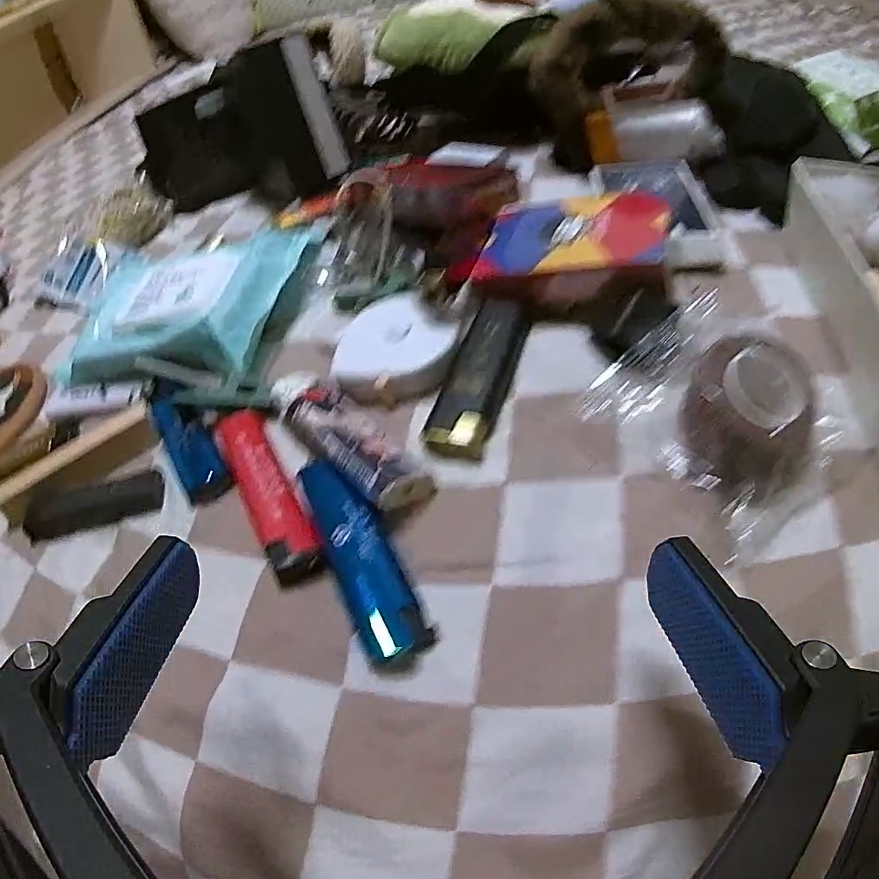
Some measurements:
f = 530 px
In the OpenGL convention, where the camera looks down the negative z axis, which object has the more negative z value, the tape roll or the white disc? The white disc
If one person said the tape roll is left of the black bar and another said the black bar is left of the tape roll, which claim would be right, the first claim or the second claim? The second claim
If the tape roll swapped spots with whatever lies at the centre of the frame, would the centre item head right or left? Right
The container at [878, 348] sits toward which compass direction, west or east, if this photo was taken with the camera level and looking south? West
